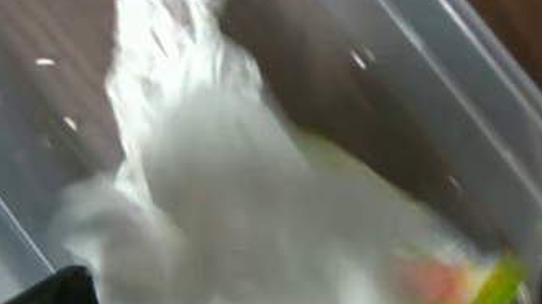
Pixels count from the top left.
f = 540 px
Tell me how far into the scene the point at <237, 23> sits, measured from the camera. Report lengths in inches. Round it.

9

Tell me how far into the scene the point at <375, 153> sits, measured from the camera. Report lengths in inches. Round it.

9

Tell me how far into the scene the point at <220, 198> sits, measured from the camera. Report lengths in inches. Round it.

7

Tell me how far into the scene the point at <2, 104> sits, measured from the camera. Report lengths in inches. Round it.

9

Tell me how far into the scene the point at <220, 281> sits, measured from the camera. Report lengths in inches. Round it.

7

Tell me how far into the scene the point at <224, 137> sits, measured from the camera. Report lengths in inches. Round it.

7

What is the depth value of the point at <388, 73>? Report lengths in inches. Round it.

9

